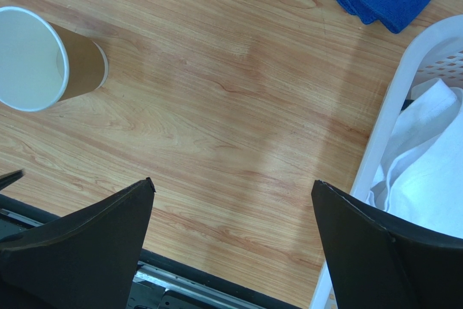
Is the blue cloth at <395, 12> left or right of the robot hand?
right
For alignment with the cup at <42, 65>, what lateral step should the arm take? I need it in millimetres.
left 212 millimetres
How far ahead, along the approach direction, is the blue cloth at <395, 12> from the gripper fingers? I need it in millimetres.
around 187 millimetres
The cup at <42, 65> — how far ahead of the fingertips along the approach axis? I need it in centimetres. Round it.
around 19 centimetres
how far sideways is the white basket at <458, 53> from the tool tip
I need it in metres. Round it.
right 0.18 metres
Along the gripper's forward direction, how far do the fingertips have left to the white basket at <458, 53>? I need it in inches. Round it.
around 5 inches
